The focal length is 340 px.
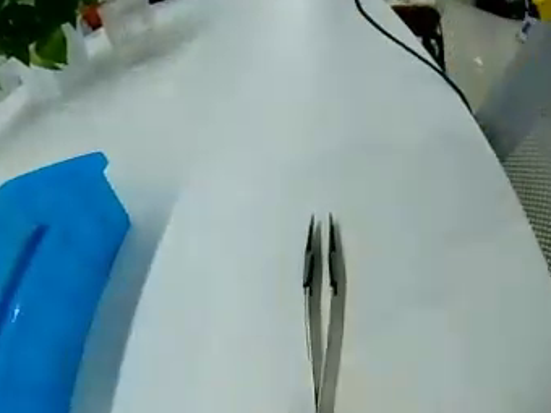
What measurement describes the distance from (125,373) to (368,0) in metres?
0.756

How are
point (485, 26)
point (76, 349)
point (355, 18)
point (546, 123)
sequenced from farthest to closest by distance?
point (485, 26)
point (355, 18)
point (546, 123)
point (76, 349)

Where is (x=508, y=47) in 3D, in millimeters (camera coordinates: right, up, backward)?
(2062, 1595, -2397)

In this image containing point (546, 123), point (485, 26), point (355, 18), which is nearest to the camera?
point (546, 123)

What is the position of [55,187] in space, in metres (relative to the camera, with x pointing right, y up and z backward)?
(-0.153, 0.020, -0.204)

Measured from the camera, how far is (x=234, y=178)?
0.748 ft

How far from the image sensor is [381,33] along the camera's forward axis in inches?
16.82

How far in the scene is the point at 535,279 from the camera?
137 mm

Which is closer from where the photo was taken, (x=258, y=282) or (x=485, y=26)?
(x=258, y=282)

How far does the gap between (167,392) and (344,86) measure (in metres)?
0.285

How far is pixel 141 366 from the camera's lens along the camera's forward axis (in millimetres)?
142

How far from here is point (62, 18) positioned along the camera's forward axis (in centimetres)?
40.5

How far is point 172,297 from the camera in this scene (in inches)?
6.63

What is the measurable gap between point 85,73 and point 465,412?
2.466ft

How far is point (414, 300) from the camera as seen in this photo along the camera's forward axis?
14.4 cm

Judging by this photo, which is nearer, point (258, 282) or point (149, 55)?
point (258, 282)

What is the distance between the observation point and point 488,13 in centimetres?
333.9

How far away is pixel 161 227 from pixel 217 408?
0.120 m

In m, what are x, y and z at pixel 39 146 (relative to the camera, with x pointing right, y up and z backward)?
(-0.311, 0.093, -0.372)

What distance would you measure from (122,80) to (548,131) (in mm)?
528

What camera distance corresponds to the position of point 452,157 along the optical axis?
0.693 feet

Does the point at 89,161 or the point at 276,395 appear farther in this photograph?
the point at 89,161

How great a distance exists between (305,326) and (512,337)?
9.8 cm
